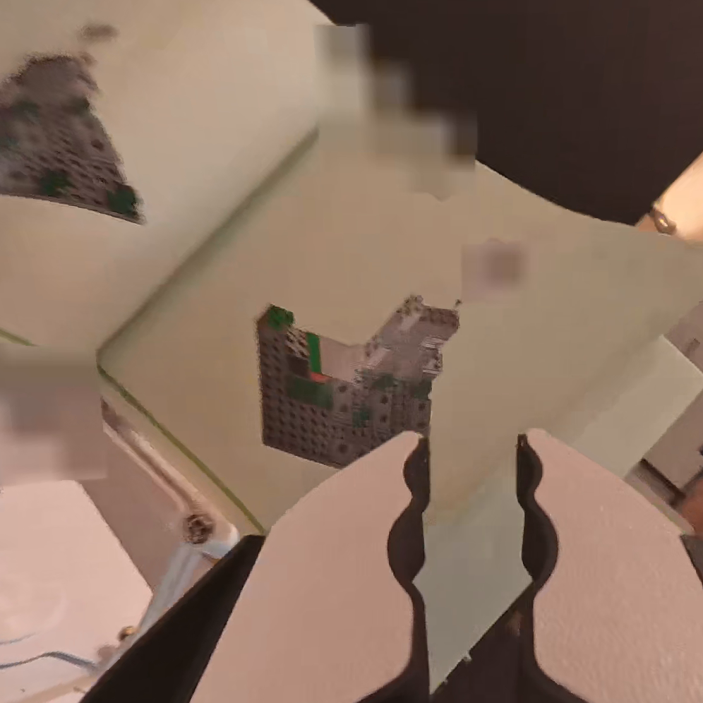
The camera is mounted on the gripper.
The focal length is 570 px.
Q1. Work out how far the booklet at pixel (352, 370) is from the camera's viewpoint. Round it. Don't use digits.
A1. twenty-four centimetres

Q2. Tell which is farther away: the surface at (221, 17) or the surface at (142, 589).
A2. the surface at (142, 589)

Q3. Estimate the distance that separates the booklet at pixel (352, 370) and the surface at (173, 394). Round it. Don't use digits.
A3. seven centimetres

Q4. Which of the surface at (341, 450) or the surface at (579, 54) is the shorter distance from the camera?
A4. the surface at (341, 450)

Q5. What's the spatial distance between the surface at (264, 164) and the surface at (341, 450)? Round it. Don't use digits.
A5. twelve centimetres

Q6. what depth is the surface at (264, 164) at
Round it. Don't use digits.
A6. twenty-six centimetres

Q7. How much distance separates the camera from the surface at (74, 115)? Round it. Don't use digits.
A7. twenty-four centimetres

